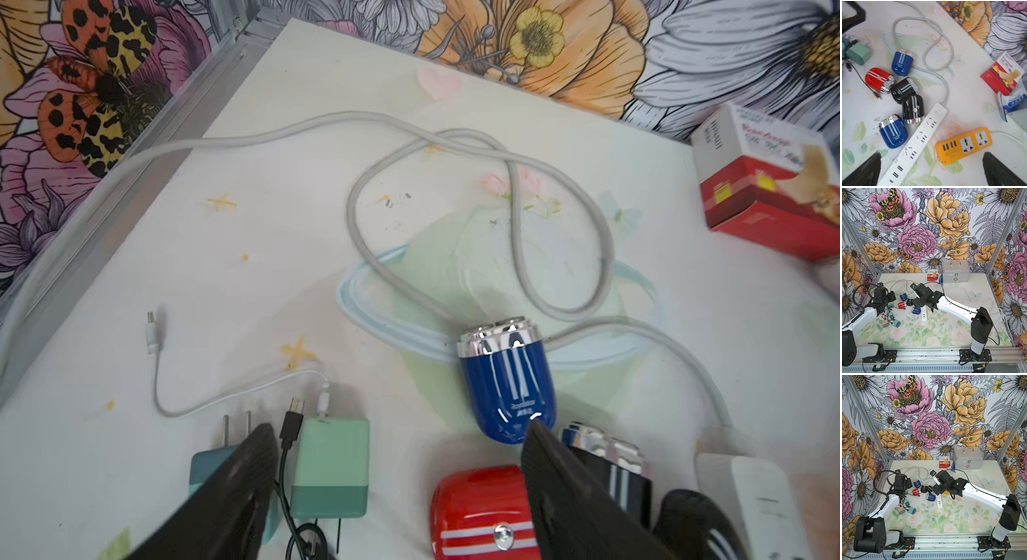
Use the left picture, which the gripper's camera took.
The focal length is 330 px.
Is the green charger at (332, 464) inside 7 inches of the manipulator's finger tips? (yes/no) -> Yes
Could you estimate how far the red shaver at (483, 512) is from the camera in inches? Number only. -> 7.1
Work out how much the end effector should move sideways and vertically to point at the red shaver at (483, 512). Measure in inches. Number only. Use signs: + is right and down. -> 1.7, 4.3
